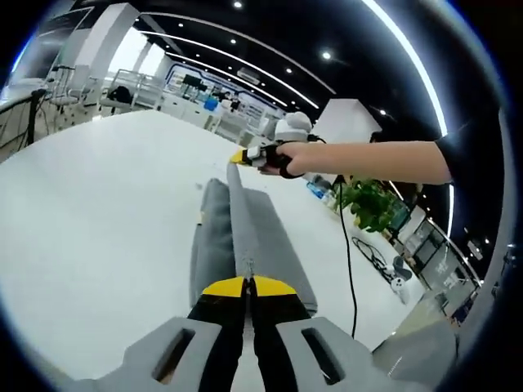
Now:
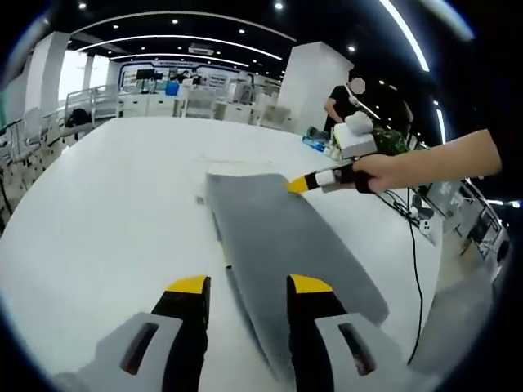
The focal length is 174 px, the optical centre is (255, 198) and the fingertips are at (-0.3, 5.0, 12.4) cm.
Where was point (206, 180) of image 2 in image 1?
[209, 186]
